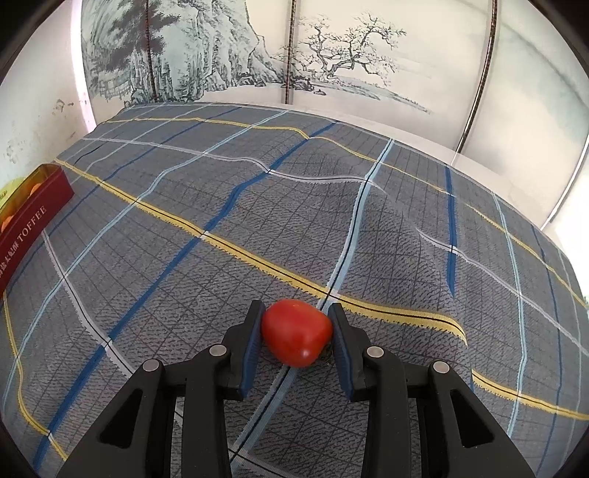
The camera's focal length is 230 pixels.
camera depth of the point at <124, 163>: 24.5 cm
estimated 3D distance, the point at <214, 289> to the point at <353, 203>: 12.8 cm
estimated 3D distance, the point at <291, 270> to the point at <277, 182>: 10.1 cm
